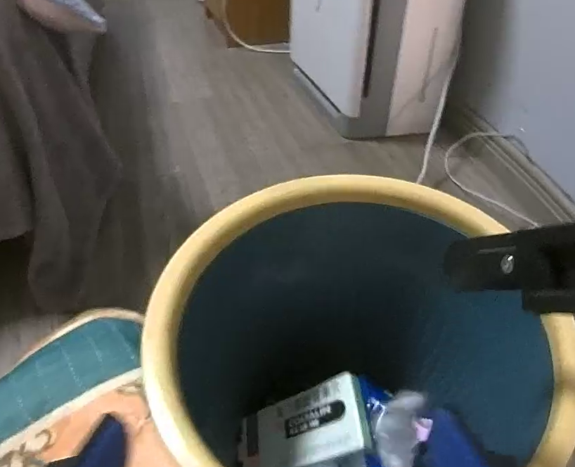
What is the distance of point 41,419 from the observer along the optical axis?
19.6cm

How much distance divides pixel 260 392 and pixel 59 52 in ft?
1.790

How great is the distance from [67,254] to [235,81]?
0.713 metres

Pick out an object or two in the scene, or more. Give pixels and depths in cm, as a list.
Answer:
- green-white box (309, 423): 34.6 cm

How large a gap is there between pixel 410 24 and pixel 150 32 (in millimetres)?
1120

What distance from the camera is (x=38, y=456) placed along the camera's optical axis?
7.14 inches

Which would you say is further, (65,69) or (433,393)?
(65,69)

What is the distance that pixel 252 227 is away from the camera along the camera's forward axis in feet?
0.960

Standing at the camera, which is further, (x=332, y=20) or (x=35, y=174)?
(x=332, y=20)

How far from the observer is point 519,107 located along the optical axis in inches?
28.99

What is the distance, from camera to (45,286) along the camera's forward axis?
0.530 m

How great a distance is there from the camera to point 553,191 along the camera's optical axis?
2.239ft

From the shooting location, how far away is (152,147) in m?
0.843

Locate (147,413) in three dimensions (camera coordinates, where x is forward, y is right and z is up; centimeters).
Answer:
(20.9, -7.6, -9.4)

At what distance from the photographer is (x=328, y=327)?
0.388 m

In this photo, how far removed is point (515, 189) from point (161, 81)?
909 millimetres

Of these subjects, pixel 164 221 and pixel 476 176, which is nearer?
pixel 164 221

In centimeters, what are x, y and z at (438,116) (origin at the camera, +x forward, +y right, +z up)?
(74.5, 27.5, 22.2)
